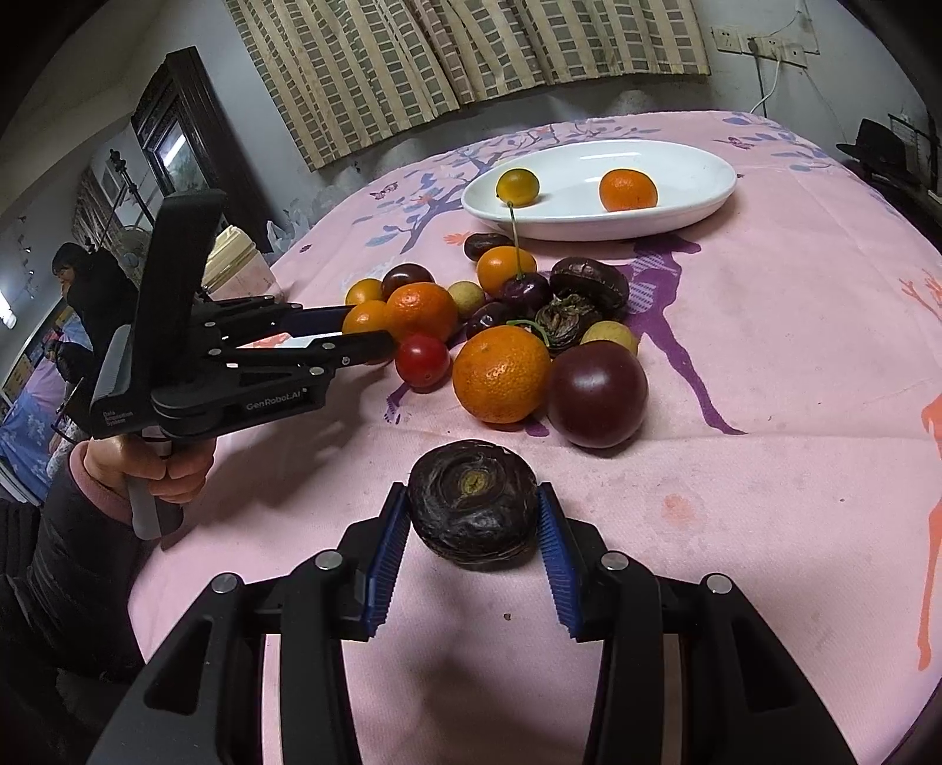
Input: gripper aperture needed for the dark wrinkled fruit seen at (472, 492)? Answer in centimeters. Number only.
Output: 4.0
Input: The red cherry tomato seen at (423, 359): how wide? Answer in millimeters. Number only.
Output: 29
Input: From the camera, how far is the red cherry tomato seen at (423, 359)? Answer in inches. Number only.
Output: 7.3
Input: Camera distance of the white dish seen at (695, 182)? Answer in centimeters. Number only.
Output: 25.0
